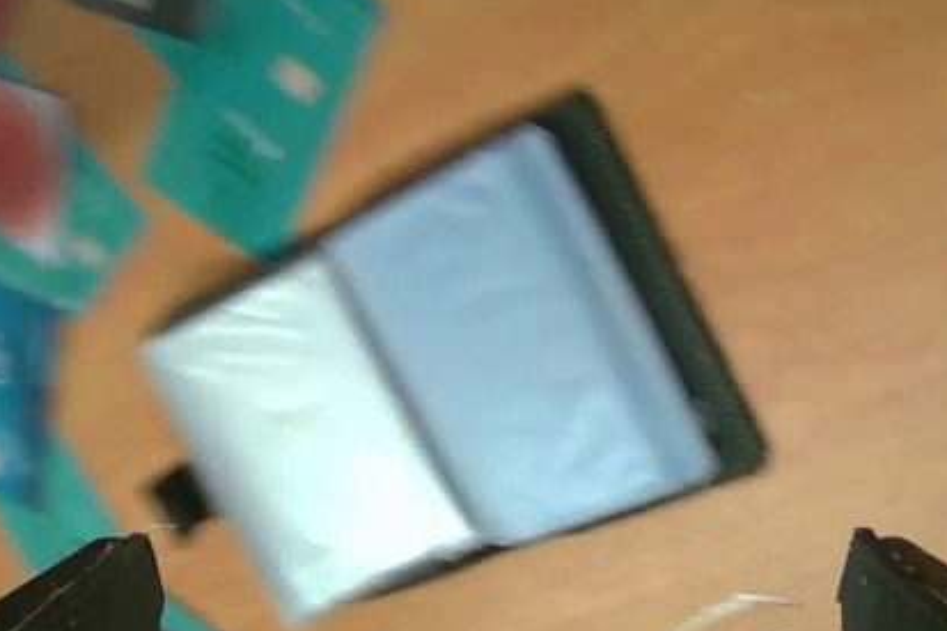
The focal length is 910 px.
Prompt: Which side of the photo is the teal card at <257, 99> on, left or right?
Response: left

Prompt: Holding the gripper still, which way must the teal card at <257, 99> be shifted, left or right as the camera sees it, to end up at the gripper?
Response: right

